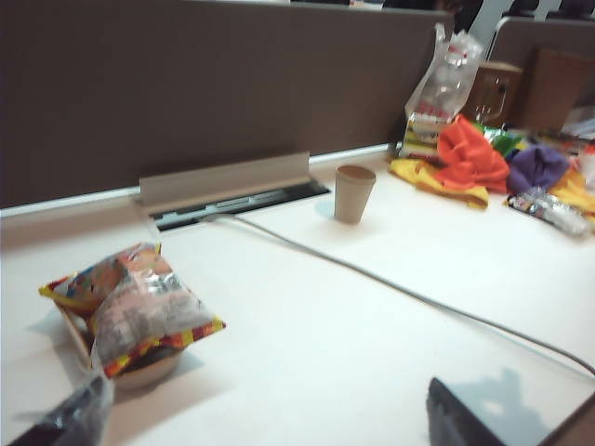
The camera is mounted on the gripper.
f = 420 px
Tell me if the surface at (x=94, y=49) is beyond 100cm from the camera. (Y/N) -> N
Say the depth of the surface at (x=234, y=277). Give it in cm. -> 64.2cm
For the log: distance between the surface at (x=370, y=176) and the surface at (x=234, y=277) in cm? -> 31.9cm
Range to the surface at (x=18, y=402) in cm? -> 43.6cm
30cm — is the surface at (x=370, y=176) closer than that to the camera? (Y/N) -> N
